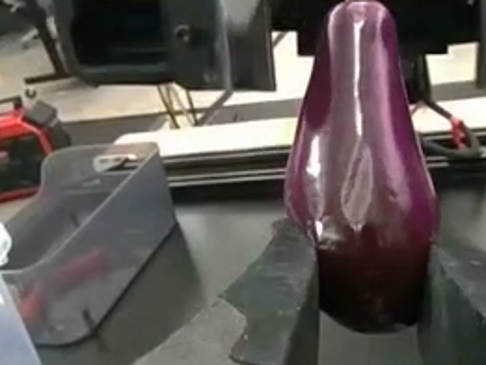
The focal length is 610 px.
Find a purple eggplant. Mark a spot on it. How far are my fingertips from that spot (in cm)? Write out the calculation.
Where the fingertips would meet: pixel (368, 246), depth ≈ 11.0 cm
Purple eggplant: pixel (358, 192), depth ≈ 9.3 cm
Ahead = object depth - fingertip depth = 9.3 - 11.0 = -1.7 cm
Right of the fingertips ≈ -0.3 cm
Down from the fingertips ≈ -1.1 cm
Distance = √(ahead² + right² + down²) = √((-1.7)² + (-0.3)² + (-1.1)²) = 2.0 cm
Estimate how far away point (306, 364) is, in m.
0.083
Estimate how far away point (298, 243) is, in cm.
9.5
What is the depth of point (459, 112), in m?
0.631
